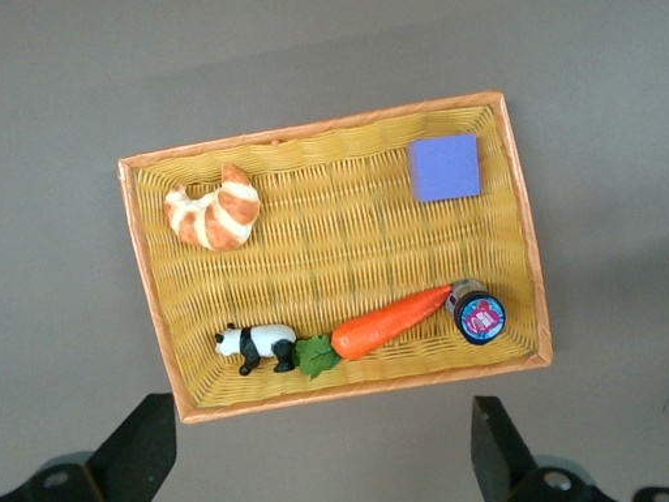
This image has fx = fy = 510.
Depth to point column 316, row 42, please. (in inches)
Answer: Roughly 21.6 inches.
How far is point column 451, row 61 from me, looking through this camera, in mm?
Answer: Roughly 540 millimetres.
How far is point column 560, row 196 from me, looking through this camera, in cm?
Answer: Roughly 54.8 centimetres.
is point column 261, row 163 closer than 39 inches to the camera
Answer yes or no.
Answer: Yes.
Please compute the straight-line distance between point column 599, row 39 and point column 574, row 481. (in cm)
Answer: Roughly 56.1 centimetres.
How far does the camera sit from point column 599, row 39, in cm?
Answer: Roughly 52.8 centimetres.
